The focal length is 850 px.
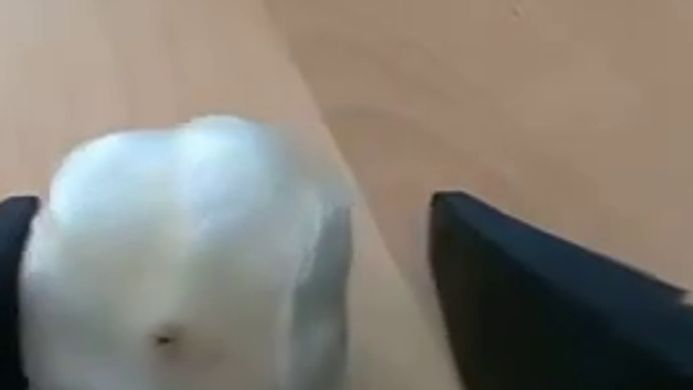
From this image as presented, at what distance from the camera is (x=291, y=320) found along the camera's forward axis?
8.3cm

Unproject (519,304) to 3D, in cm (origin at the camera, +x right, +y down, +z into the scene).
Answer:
(1.6, 1.1, 9.2)

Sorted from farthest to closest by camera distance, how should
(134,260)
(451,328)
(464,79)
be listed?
1. (464,79)
2. (451,328)
3. (134,260)

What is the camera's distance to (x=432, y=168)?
122 millimetres

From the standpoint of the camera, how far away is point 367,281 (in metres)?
0.113

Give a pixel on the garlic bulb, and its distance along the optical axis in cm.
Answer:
(189, 291), 8.0 cm

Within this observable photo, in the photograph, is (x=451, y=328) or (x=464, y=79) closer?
(x=451, y=328)

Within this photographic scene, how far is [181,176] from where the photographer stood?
0.278 ft

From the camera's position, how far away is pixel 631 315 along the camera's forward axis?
8.1cm

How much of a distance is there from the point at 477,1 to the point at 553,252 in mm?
64

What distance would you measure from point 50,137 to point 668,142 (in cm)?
8.6

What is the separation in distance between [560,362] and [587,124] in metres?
0.052

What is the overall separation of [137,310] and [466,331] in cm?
4.1

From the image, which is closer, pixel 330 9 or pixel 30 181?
pixel 30 181

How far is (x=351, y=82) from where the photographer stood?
0.131 meters

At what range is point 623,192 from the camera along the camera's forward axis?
120mm

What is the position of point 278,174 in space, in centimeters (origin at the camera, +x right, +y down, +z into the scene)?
(-0.7, -0.2, 8.7)

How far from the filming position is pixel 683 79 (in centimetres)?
13.5
